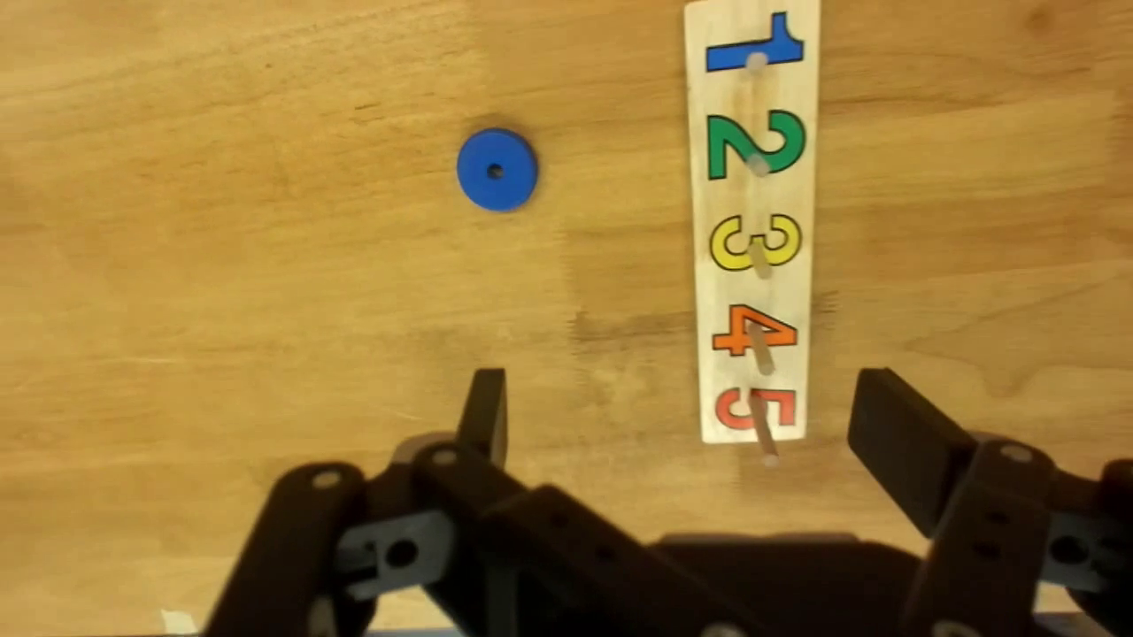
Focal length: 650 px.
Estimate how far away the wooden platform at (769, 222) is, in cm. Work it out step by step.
Real size ≈ 5.6 cm
Endpoints: (692, 222), (813, 222)
Size in the image = 813 − 692 = 121 px
Depth = focal length × real size ÷ size in the image = 650 × 5.6 ÷ 121 = 30.1 cm
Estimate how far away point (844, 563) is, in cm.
9.1
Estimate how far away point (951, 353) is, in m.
0.328
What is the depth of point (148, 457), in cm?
41.7
